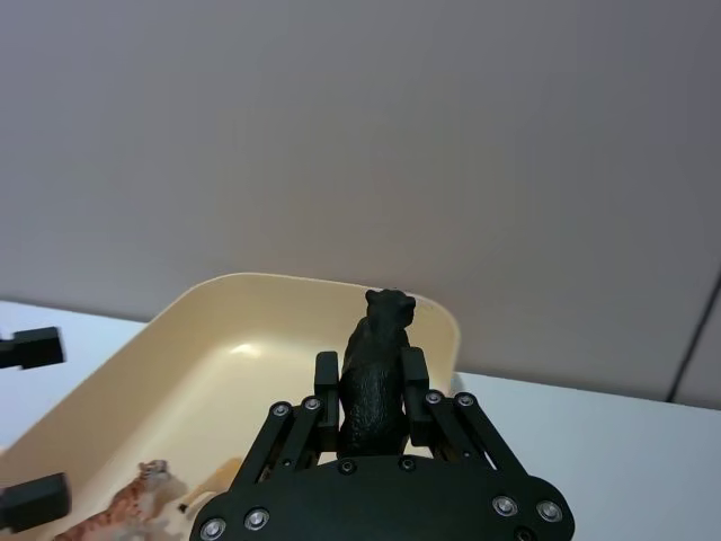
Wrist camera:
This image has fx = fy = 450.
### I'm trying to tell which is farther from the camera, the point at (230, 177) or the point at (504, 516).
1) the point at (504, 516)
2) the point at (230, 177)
2)

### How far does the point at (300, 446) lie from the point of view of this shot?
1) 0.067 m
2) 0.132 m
2)

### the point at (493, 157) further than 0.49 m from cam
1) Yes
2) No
2)

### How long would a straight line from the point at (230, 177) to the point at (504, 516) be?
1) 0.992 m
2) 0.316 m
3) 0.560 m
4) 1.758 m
2)

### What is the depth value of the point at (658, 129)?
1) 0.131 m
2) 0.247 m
2)

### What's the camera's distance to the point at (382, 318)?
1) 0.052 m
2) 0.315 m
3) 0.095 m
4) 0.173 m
4)

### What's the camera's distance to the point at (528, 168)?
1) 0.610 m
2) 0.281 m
2)

